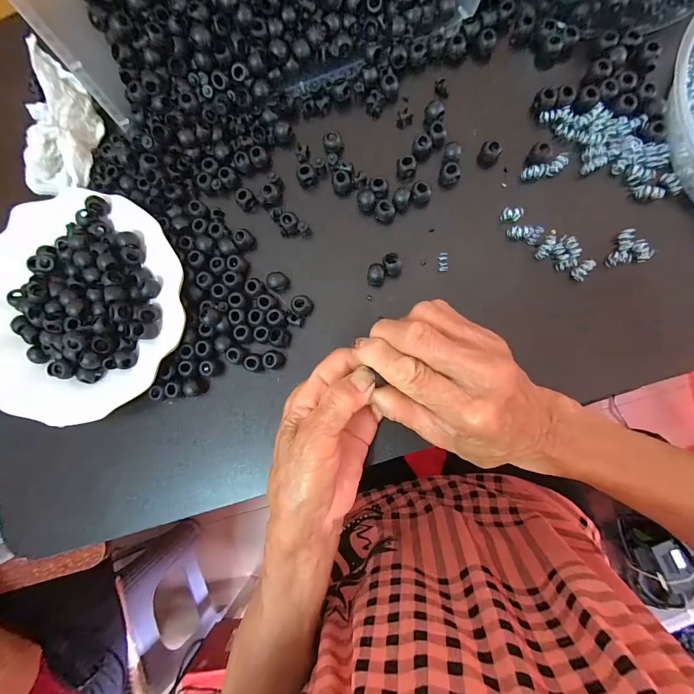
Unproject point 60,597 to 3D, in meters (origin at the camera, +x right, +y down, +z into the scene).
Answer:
(-0.540, 0.473, 0.670)

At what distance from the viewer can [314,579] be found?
245 millimetres

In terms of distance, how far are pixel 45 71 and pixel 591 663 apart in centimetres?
54.7

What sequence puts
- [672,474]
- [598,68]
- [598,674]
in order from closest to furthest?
1. [598,674]
2. [672,474]
3. [598,68]

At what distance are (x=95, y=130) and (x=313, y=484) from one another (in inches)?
13.66

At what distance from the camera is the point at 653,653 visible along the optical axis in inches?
7.50

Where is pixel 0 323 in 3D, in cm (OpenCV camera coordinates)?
(-27.2, -1.9, 27.9)

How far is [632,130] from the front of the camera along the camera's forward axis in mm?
260

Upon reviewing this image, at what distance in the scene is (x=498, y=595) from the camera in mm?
247

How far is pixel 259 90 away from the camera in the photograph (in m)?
0.282

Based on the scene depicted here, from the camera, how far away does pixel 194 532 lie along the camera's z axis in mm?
981

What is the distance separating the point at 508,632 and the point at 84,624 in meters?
0.844

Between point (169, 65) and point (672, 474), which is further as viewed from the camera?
point (169, 65)

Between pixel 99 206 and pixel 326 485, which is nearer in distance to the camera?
pixel 326 485

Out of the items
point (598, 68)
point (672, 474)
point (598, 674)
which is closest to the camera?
point (598, 674)

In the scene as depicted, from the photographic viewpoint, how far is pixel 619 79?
26.1cm

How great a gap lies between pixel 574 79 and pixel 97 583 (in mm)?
1061

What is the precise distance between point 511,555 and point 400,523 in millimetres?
106

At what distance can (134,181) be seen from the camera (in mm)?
297

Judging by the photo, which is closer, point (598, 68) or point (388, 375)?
point (388, 375)

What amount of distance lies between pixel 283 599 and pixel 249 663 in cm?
6.3

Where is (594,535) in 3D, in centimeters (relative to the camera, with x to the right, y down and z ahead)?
(26.9, 20.5, 38.6)

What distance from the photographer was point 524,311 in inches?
11.42
